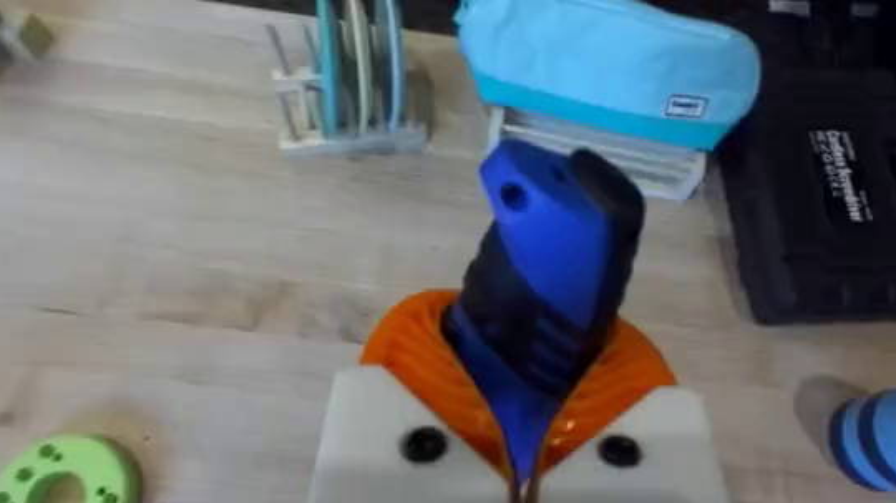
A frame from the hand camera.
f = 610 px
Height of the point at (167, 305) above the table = 0 centimetres.
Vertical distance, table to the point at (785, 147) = 6 centimetres.
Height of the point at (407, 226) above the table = 0 centimetres.
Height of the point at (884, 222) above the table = 6 centimetres.
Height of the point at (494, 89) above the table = 7 centimetres.
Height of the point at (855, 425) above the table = 4 centimetres.
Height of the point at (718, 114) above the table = 9 centimetres.
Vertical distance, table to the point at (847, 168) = 6 centimetres.
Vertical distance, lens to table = 48 centimetres.
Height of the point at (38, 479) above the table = 2 centimetres.
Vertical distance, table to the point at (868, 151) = 6 centimetres.
